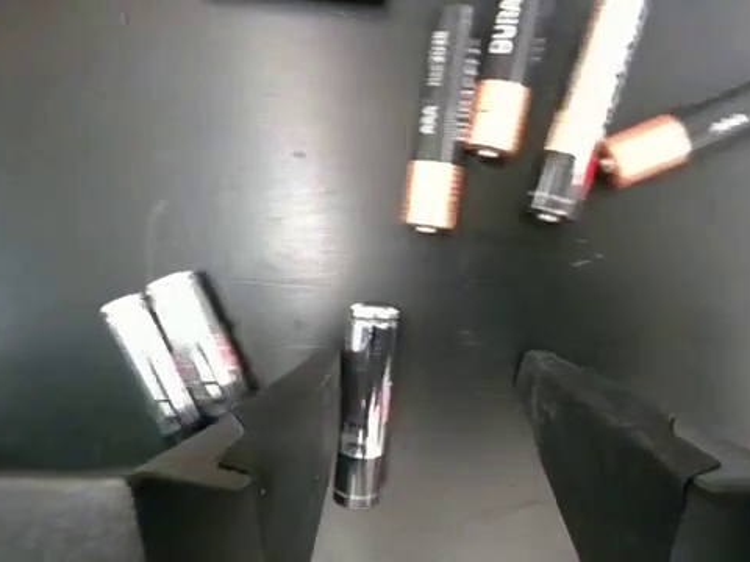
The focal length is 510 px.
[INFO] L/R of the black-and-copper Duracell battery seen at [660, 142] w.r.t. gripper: right
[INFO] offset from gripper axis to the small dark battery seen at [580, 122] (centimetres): right by 2.6, up by 5.2
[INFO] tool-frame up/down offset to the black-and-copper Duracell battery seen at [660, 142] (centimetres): up by 4.9
